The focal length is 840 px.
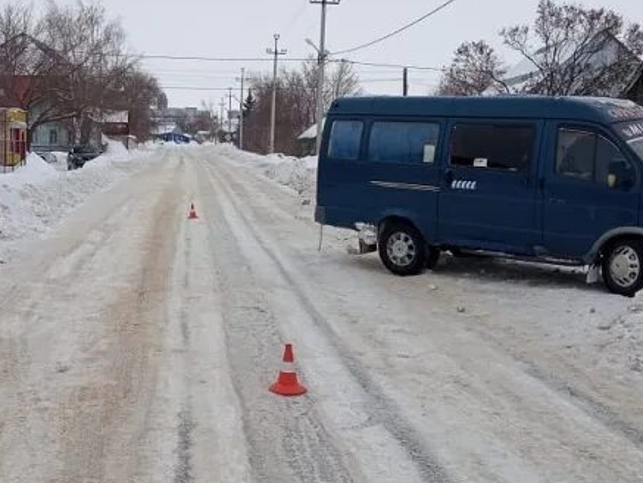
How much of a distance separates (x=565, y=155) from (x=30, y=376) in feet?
24.1

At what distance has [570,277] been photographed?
38.4 ft

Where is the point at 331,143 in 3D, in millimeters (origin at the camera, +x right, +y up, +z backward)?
(146, 1530, -13113)

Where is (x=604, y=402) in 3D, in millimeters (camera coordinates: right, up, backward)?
(2041, -1171, -6463)

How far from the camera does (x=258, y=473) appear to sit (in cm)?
476

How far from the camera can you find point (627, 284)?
33.8 ft

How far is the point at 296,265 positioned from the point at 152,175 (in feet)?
90.7

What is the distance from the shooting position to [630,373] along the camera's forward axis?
7.29 metres

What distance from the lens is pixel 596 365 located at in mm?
7524

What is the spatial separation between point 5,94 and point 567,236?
1102 inches

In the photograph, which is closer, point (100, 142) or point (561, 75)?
point (561, 75)

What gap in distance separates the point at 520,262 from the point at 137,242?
6282 millimetres

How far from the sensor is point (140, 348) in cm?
726

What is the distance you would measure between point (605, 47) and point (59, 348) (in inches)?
1097

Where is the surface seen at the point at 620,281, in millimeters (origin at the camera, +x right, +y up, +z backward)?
(3483, -465, -10388)

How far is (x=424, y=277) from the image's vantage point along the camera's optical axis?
11.9 meters

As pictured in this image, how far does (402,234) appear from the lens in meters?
12.2

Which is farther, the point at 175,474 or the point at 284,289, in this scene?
the point at 284,289

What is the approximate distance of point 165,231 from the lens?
1596cm

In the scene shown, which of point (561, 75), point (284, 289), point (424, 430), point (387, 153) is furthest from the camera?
point (561, 75)

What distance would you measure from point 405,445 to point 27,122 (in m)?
41.7

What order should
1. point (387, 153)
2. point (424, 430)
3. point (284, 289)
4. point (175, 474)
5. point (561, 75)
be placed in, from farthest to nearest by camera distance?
point (561, 75), point (387, 153), point (284, 289), point (424, 430), point (175, 474)
